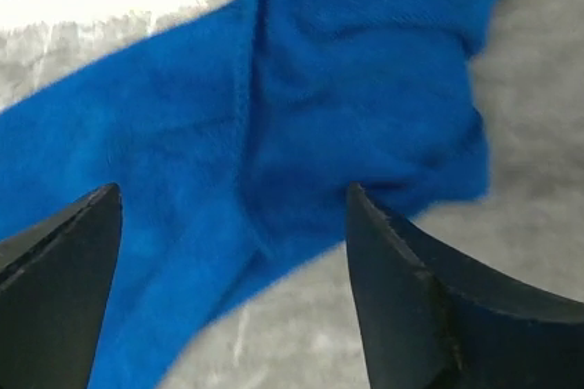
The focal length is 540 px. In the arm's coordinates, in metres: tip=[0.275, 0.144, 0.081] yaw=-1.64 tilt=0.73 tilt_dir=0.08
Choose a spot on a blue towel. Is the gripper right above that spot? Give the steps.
Blue towel: pixel (234, 123)
Going straight down, the gripper lands at: (253, 166)
Error right in the picture ≈ -0.010 m
Error up in the picture ≈ 0.013 m
Picture right, in the arm's axes = (cos(yaw), sin(yaw)) = (cos(-1.64), sin(-1.64)) = (-0.069, -0.998)
Picture up, in the arm's axes = (-sin(yaw), cos(yaw)) = (0.998, -0.069)
Move = error right × picture right + error up × picture up = -0.010 × (-0.069, -0.998) + 0.013 × (0.998, -0.069) = (0.014, 0.009) m
New position = tip + move = (0.275, 0.144) + (0.014, 0.009) = (0.289, 0.153) m
Length of the move = √(0.014² + 0.009²) = 0.017 m
Lined up (within 0.02 m)? 0.017 < 0.02, so yes
